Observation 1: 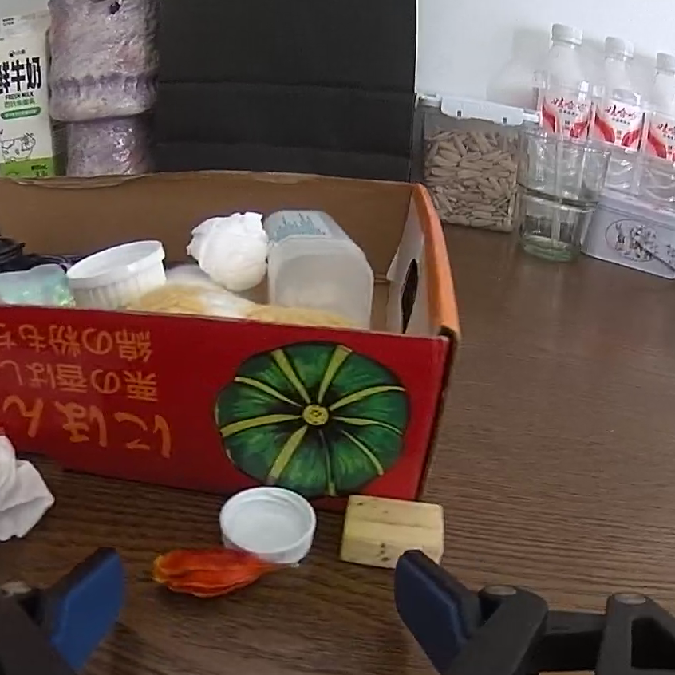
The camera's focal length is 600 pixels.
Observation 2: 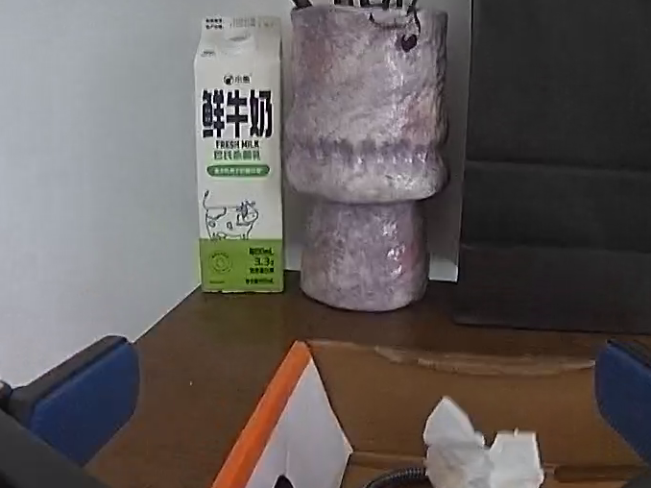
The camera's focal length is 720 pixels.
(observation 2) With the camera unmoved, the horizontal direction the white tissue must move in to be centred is left.
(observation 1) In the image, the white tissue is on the left.
